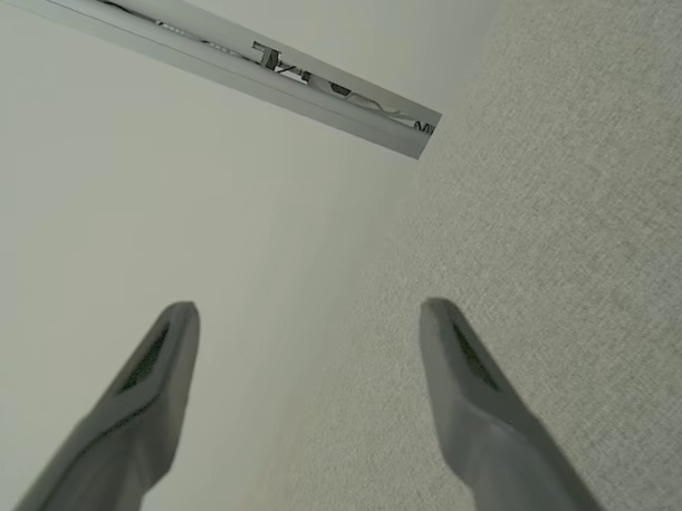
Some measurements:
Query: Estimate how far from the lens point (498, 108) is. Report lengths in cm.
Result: 33.9
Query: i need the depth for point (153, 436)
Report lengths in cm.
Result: 7.9
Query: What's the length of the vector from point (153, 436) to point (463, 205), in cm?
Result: 27.8
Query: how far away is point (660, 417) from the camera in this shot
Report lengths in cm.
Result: 17.3
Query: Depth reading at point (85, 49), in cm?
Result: 64.1
